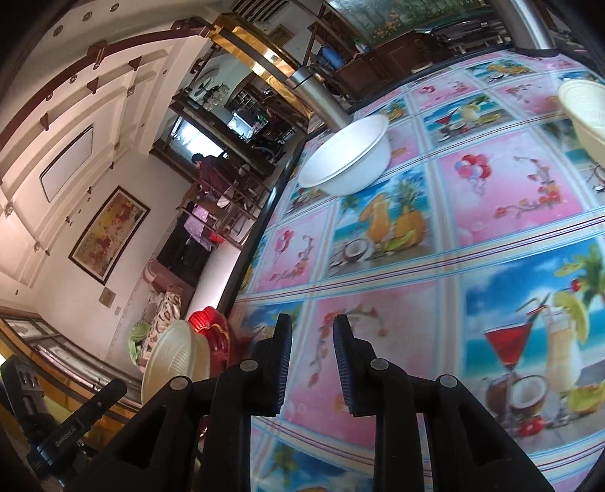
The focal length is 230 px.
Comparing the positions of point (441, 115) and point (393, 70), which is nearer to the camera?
point (441, 115)

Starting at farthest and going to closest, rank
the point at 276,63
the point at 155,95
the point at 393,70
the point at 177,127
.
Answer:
the point at 177,127
the point at 155,95
the point at 276,63
the point at 393,70

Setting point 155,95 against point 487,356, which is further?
point 155,95

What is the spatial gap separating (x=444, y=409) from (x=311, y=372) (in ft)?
0.513

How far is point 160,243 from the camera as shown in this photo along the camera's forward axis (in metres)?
4.021

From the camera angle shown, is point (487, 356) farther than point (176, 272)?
No

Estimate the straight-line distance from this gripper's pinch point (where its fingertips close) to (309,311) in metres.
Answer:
0.113

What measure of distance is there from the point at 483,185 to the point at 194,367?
326 millimetres

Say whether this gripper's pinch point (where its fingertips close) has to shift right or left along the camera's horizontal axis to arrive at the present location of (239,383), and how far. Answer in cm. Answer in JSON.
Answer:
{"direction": "left", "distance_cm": 2.4}

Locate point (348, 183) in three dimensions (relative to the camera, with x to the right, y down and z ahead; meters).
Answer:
(0.047, -0.091, 0.262)

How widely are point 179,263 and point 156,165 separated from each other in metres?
2.569

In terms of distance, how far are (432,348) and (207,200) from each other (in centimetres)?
248.2

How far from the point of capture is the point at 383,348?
0.160 meters

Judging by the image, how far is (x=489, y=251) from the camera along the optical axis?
13.4 cm

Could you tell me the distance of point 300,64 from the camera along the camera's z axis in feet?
8.090

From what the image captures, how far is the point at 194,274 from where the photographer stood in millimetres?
3784

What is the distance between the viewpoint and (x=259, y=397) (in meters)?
0.066

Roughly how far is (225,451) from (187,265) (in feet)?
14.077

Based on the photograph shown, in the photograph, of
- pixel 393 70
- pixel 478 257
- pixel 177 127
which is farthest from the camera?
pixel 177 127

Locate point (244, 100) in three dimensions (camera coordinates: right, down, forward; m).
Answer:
(-1.741, -4.337, 5.080)

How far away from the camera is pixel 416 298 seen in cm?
16.3

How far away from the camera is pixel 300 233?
13.74 inches

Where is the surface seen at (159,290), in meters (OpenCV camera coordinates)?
(-2.692, 0.546, 3.552)

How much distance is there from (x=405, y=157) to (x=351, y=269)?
0.556 ft

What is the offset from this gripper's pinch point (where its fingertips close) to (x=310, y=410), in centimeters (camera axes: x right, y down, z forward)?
(0.0, 8.9, 3.7)

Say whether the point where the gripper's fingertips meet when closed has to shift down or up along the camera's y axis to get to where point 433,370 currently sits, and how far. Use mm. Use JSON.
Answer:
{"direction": "down", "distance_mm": 34}

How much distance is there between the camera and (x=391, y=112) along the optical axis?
37.6 cm
